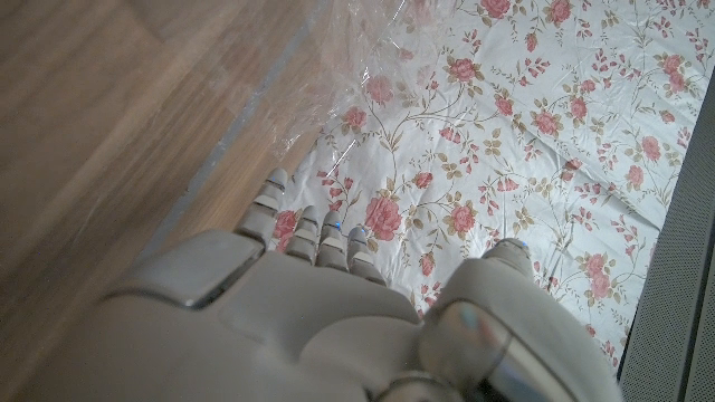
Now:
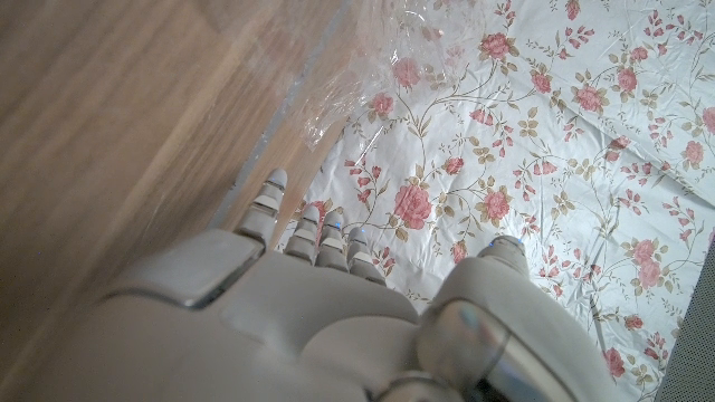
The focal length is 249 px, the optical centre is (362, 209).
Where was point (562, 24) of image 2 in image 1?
[522, 54]
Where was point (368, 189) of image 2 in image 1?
[339, 200]
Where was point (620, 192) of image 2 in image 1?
[574, 209]
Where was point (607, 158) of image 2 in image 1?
[562, 177]
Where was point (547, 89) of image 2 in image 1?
[509, 112]
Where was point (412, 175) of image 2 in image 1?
[383, 188]
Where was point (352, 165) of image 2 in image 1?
[324, 176]
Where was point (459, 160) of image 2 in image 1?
[429, 174]
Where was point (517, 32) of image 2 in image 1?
[483, 59]
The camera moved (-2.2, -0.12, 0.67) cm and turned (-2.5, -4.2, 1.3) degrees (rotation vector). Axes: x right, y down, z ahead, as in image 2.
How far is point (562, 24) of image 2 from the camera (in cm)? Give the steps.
Match in image 1: (522, 54)
Lens distortion: small, but non-square pixels can throw off triangulation
Depth ≈ 57.7 cm
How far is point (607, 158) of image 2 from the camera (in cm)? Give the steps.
Match in image 1: (562, 177)
Lens distortion: small
Corrected for the turn = (562, 177) rotated by (2.5, 4.2, -1.3) degrees = (595, 158)
Parallax in x = 595 - 607 = -12 px
Pixels from centre = 595 - 362 = 233 px
Depth = (focal length * move right - pixels from centre * move ahead) / parallax = (249 * (-2.2) - 233 * 0.67) / (-12) = (-547.8 - 156.11) / (-12) = -703.91 / (-12) = 58.7 cm
